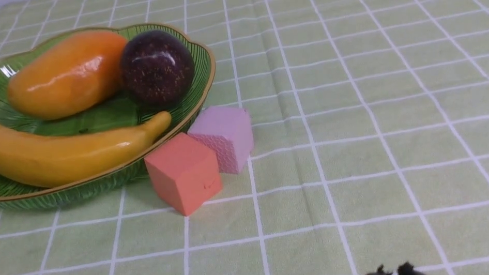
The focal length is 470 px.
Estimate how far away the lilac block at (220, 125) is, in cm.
34.2
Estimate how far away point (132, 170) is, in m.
0.324
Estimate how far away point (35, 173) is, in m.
0.344
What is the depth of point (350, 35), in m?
0.451
